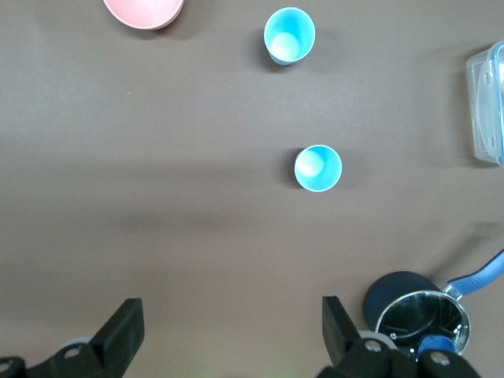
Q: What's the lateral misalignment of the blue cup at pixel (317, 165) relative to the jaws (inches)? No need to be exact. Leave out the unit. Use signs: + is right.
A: +5
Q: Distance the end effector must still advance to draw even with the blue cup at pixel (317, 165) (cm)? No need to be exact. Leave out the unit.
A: 41
